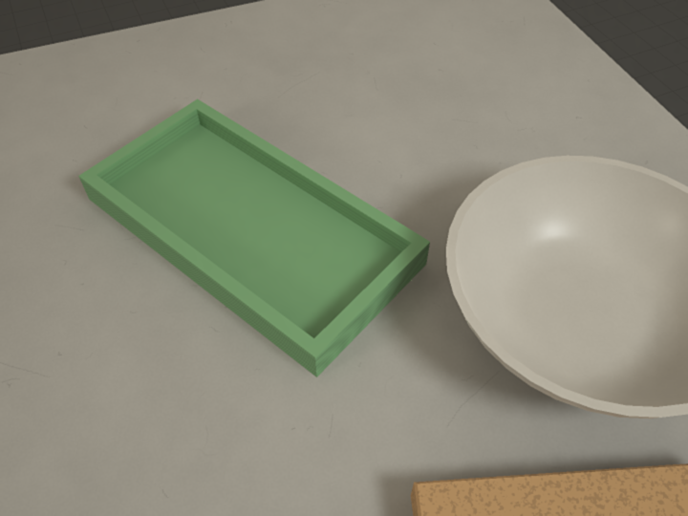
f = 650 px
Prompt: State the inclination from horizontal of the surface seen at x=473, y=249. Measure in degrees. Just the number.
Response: 56

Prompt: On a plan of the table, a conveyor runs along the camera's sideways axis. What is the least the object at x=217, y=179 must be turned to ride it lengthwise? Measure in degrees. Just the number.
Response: 40

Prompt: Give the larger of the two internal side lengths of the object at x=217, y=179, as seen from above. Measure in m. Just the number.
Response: 0.11

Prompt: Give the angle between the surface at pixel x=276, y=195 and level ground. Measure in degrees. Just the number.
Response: 0

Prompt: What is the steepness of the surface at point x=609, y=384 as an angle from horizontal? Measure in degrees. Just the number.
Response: 29

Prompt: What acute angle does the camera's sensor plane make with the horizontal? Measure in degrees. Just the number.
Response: 38

